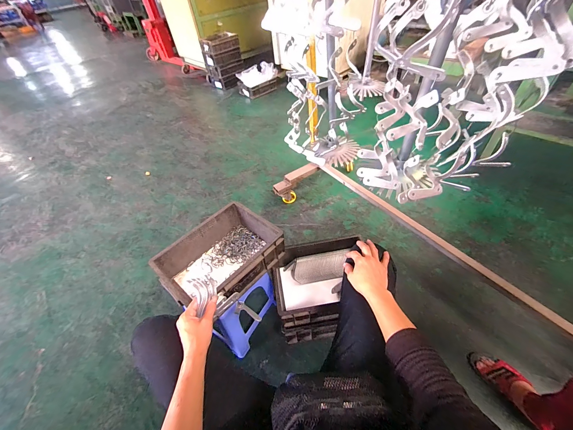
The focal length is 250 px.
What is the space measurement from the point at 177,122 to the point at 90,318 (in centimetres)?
183.1

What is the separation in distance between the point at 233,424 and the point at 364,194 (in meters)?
0.994

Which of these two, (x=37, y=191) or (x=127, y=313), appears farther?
(x=37, y=191)

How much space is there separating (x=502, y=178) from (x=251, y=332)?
145.8 cm

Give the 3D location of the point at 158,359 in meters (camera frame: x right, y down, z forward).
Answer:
(-0.449, 0.508, 0.882)

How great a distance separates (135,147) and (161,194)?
82.6 centimetres

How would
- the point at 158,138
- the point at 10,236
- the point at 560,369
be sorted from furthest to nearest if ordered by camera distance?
the point at 158,138, the point at 10,236, the point at 560,369

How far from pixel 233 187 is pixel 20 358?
117.5cm

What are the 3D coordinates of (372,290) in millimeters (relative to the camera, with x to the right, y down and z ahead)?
(173, 152, 504)

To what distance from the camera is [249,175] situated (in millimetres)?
1667

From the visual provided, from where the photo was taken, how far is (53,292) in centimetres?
115.6

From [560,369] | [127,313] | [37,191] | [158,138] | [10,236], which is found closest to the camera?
[560,369]

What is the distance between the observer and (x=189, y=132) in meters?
2.197

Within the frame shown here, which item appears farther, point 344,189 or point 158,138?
point 158,138

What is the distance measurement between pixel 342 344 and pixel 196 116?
2430mm

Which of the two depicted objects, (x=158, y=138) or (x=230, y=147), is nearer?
(x=230, y=147)

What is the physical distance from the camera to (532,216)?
3.910ft

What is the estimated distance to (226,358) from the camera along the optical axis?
892 mm

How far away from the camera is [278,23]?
640 millimetres

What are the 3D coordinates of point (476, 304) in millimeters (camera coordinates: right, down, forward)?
(726, 342, 960)

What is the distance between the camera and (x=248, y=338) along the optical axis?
87.9 cm

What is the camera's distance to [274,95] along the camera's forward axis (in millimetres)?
2604

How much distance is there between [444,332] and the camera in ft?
2.994
